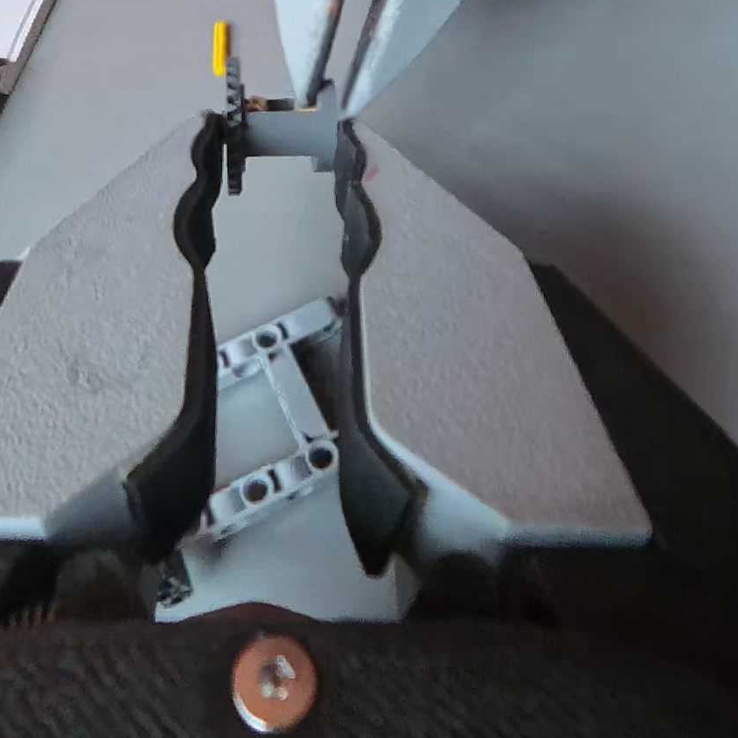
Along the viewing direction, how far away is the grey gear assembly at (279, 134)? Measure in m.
~0.130 meters.
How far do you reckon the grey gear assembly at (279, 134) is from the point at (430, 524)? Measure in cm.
~8.5 centimeters.
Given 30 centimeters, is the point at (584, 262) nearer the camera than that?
Yep.
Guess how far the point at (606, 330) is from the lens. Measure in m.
~0.090 meters.
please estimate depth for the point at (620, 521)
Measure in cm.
~7.3 centimeters.
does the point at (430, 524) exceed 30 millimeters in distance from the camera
Yep.
